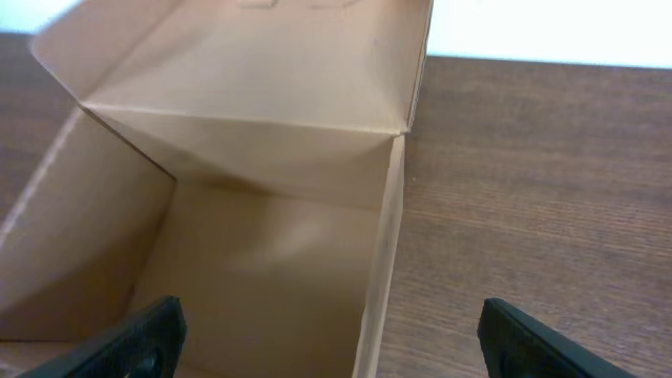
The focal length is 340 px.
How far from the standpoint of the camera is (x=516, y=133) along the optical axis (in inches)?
9.86

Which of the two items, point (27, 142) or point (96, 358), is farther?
point (27, 142)

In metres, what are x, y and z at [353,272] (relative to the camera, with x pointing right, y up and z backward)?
(0.014, -0.058, -0.233)

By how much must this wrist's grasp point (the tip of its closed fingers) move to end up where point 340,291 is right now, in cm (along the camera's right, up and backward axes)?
(0.5, -3.5, -13.5)

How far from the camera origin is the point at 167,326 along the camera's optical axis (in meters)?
0.086

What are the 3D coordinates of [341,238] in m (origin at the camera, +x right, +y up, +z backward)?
(0.006, -0.036, -0.244)

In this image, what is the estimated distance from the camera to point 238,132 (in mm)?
190

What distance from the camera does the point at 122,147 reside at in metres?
0.224

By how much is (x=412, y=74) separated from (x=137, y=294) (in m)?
0.247

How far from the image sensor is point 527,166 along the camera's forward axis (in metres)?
0.240

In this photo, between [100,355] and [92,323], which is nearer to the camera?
[100,355]

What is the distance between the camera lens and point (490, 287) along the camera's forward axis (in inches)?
8.45

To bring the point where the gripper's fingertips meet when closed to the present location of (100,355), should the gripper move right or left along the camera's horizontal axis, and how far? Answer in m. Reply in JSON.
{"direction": "left", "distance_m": 0.043}

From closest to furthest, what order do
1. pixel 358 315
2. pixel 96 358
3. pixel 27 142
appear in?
pixel 96 358, pixel 358 315, pixel 27 142

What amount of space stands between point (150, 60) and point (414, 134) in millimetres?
188

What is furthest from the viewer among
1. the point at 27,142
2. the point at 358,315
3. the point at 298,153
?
the point at 27,142

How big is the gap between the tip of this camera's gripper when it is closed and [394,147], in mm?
91

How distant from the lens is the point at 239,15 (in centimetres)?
21.2

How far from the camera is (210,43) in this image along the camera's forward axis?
0.205 metres

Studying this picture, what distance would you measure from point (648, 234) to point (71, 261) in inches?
13.96

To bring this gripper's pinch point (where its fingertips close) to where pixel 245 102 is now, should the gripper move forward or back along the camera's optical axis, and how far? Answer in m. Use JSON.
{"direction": "forward", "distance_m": 0.087}

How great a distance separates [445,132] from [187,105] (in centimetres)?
18.3

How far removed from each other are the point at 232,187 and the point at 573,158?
0.820 ft

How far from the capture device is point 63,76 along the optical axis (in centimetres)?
18.4

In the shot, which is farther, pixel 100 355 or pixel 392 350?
pixel 392 350

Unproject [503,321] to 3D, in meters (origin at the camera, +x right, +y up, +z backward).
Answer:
(0.041, -0.033, -0.082)

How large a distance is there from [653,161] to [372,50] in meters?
0.206
